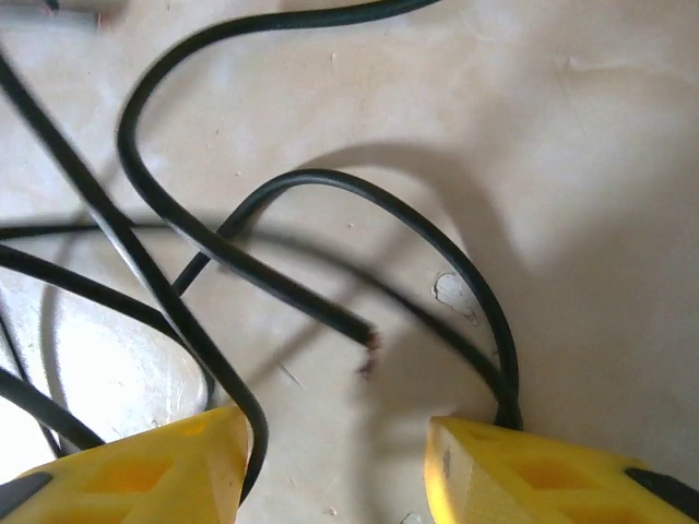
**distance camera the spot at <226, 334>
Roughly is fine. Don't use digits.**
Ten centimetres.

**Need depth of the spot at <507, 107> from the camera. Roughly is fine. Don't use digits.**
Eight centimetres.

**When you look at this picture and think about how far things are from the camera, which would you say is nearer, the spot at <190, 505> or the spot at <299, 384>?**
The spot at <190, 505>.

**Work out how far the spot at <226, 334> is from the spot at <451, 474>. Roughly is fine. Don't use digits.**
Six centimetres.

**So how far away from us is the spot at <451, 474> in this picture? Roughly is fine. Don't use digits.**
Eight centimetres.

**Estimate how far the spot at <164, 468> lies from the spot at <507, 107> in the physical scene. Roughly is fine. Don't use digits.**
Nine centimetres.

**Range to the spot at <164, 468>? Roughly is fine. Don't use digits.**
Seven centimetres.

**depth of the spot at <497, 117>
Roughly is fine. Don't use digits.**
Eight centimetres.

